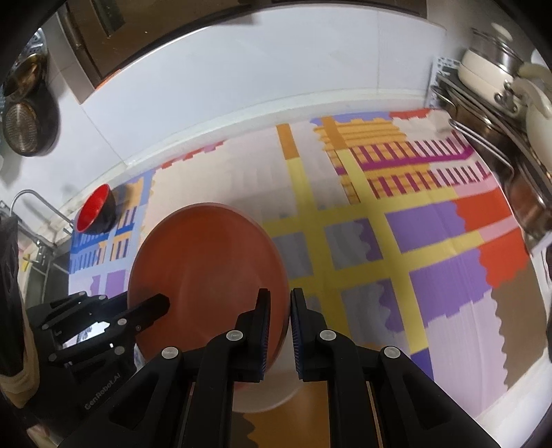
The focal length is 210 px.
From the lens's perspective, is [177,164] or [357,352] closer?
[357,352]

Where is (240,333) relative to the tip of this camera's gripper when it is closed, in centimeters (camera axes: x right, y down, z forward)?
(-1.7, 0.2, -5.0)

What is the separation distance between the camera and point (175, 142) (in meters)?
0.374

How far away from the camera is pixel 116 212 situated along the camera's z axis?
377mm

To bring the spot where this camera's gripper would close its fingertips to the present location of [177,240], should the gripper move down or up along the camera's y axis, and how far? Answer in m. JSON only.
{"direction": "up", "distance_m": 0.034}

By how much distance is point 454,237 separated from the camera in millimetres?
222

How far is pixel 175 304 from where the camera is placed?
0.157m

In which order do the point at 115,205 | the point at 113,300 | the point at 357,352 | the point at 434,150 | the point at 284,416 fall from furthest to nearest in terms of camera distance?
the point at 115,205 > the point at 434,150 > the point at 284,416 > the point at 113,300 > the point at 357,352

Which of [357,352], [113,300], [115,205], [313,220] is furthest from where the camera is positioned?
[115,205]

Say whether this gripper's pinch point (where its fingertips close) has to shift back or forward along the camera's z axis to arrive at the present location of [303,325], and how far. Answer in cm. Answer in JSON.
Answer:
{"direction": "back", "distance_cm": 4.3}

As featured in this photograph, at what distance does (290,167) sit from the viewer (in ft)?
1.079

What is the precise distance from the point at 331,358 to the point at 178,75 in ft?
1.392

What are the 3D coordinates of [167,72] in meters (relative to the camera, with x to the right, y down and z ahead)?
(-0.193, -0.285, 0.245)

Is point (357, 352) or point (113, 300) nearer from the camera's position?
point (357, 352)

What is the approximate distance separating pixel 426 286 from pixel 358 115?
344mm

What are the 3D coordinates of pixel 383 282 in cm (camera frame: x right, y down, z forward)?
(11.9, 5.1, 22.0)

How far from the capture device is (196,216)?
0.154 m

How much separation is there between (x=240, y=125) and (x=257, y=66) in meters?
0.124

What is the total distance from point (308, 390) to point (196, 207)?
0.207 meters

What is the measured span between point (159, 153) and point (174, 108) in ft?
0.352

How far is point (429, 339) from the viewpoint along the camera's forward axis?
0.575 feet

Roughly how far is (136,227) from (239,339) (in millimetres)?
371

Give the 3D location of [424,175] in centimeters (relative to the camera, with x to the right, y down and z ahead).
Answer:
(23.6, -10.0, 27.7)

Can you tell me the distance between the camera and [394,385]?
48 millimetres

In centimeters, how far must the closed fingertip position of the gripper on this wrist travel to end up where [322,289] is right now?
11.4

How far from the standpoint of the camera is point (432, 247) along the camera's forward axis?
0.224m
